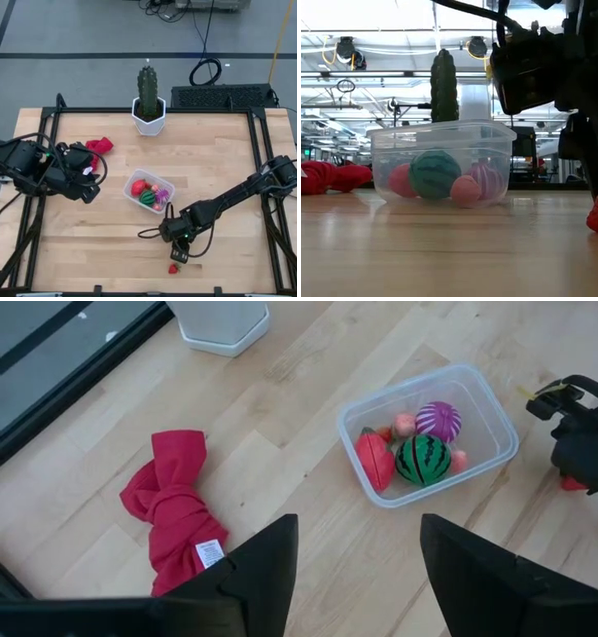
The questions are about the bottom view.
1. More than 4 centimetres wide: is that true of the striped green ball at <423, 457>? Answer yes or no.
Yes
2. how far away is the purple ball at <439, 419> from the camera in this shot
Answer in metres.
0.397 metres
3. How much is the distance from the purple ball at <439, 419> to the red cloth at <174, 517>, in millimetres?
316 millimetres
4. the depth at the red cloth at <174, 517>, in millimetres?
347 millimetres
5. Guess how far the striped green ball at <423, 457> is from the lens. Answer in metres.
0.365 metres
